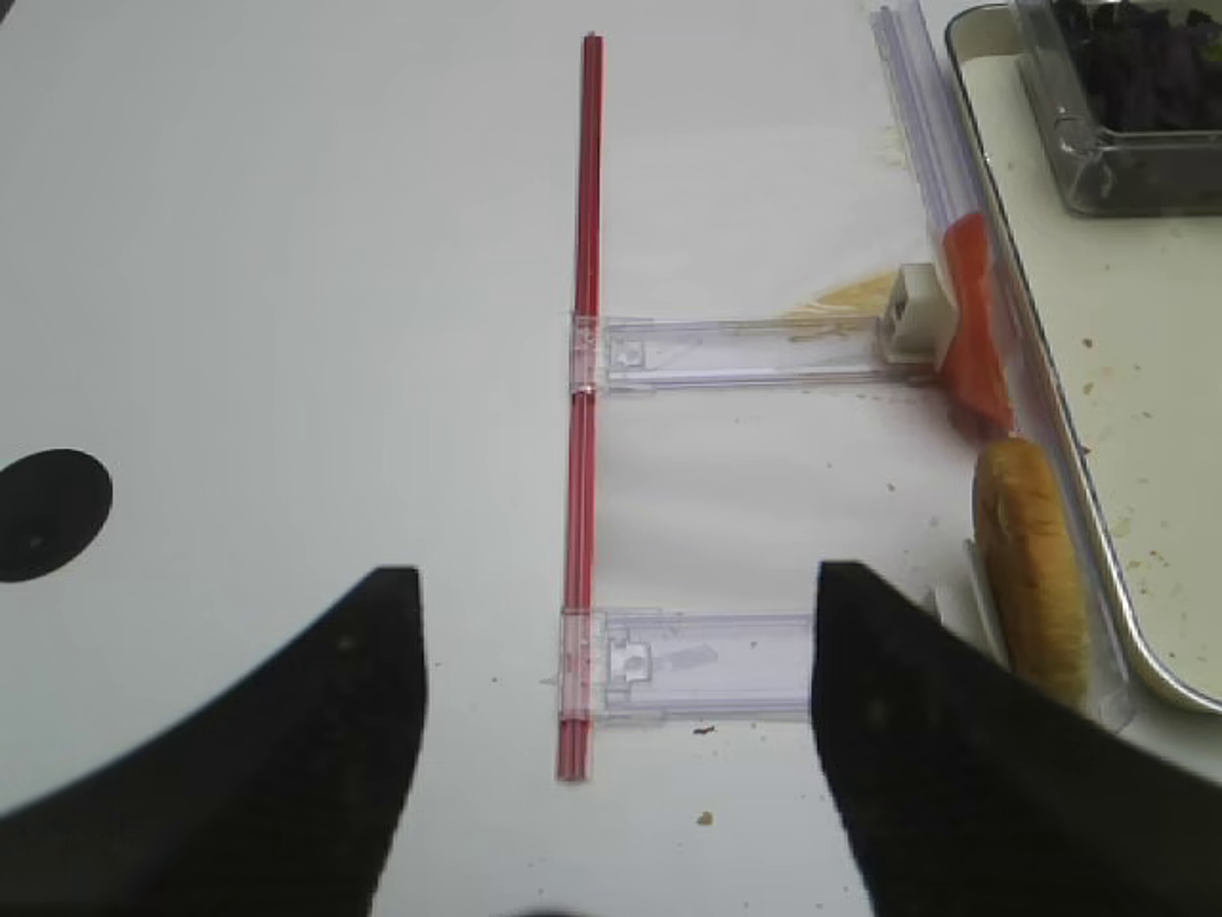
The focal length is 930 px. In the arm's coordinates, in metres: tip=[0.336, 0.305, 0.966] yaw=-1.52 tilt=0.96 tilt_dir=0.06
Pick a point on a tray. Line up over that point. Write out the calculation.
Tray: pixel (1146, 383)
Going straight down, the gripper lands at: (626, 872)
Gap right in the image ≈ 0.213 m
Gap up in the image ≈ 0.176 m
Image right, in the arm's axes = (cos(yaw), sin(yaw)) = (cos(-1.52), sin(-1.52)) = (0.051, -0.999)
Image up, in the arm's axes = (-sin(yaw), cos(yaw)) = (0.999, 0.051)
Move = gap right · image right + gap up · image up = 0.213 · (0.051, -0.999) + 0.176 · (0.999, 0.051) = (0.187, -0.204) m
Goal = tip + move = (0.336, 0.305) + (0.187, -0.204) = (0.523, 0.101) m
Length of the move = √(0.187² + (-0.204)²) = 0.277 m
Lined up before the move (within 0.02 m)? 0.277 ≥ 0.02, so no
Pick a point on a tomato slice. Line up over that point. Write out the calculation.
Tomato slice: pixel (976, 314)
Going straight down, the gripper lands at: (626, 872)
Gap right in the image ≈ 0.133 m
Gap up in the image ≈ 0.179 m
Image right, in the arm's axes = (cos(yaw), sin(yaw)) = (cos(-1.52), sin(-1.52)) = (0.051, -0.999)
Image up, in the arm's axes = (-sin(yaw), cos(yaw)) = (0.999, 0.051)
Move = gap right · image right + gap up · image up = 0.133 · (0.051, -0.999) + 0.179 · (0.999, 0.051) = (0.186, -0.124) m
Goal = tip + move = (0.336, 0.305) + (0.186, -0.124) = (0.522, 0.181) m
Length of the move = √(0.186² + (-0.124)²) = 0.224 m
Lined up before the move (within 0.02 m)? 0.224 ≥ 0.02, so no
